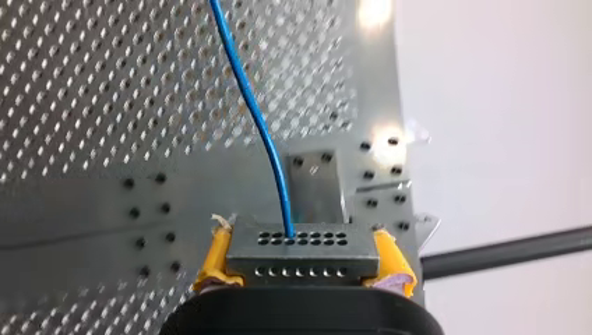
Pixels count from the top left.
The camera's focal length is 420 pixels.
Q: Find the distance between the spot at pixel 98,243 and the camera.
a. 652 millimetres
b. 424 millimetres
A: b. 424 millimetres
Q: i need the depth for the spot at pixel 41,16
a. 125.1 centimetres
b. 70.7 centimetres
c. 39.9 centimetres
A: c. 39.9 centimetres
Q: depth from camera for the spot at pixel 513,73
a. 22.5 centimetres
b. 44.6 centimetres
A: b. 44.6 centimetres
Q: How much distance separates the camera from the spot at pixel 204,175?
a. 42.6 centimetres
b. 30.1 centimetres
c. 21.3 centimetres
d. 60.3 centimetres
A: a. 42.6 centimetres
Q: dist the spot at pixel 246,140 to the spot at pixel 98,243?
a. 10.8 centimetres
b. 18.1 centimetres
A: b. 18.1 centimetres
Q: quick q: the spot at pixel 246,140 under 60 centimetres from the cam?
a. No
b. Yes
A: b. Yes
